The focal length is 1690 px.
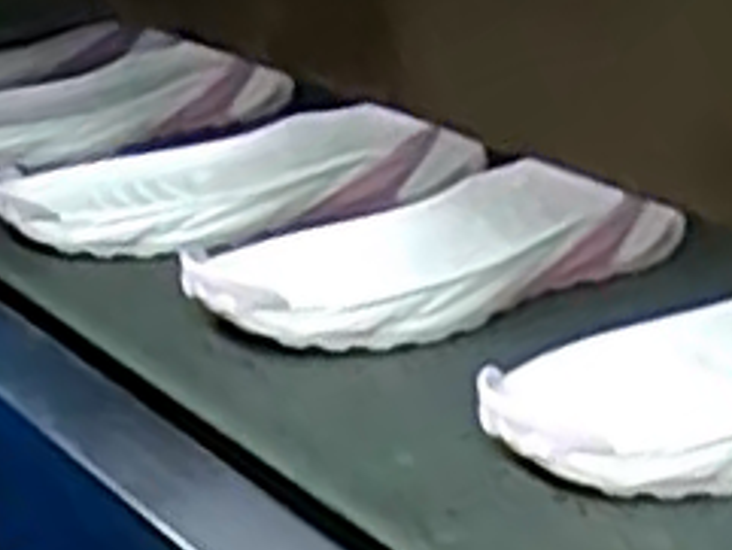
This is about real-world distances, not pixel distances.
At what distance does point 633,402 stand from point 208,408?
0.146 meters

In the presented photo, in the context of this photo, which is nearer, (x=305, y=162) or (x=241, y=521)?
(x=241, y=521)

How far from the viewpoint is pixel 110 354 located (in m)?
0.624

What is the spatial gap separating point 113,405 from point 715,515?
20.1 centimetres

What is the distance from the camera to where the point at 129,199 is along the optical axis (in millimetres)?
698

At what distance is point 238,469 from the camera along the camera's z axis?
0.547m

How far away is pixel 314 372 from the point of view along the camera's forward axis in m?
0.614

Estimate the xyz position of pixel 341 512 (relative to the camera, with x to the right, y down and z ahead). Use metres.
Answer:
(-0.007, 0.073, 0.533)

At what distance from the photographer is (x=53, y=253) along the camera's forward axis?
2.237 feet

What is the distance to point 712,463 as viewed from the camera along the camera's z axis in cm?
53.2

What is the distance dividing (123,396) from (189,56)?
9.48 inches

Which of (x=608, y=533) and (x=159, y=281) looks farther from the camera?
(x=159, y=281)

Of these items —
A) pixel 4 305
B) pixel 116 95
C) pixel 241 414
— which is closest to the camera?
pixel 241 414

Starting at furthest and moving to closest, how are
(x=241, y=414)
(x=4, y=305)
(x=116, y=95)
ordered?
1. (x=116, y=95)
2. (x=4, y=305)
3. (x=241, y=414)

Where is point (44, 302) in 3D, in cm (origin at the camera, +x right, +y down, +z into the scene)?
(-12.2, 1.0, 66.3)

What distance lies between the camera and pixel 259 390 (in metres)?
0.599

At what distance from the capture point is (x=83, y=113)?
29.79 inches

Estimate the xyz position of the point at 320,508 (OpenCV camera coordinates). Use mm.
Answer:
(-14, 72, 529)

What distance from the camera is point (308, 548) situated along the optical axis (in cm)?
50.7

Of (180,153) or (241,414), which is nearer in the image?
(241,414)

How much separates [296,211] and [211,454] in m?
0.169

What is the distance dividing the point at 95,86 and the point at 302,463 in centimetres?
28.5

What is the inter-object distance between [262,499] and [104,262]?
185 millimetres
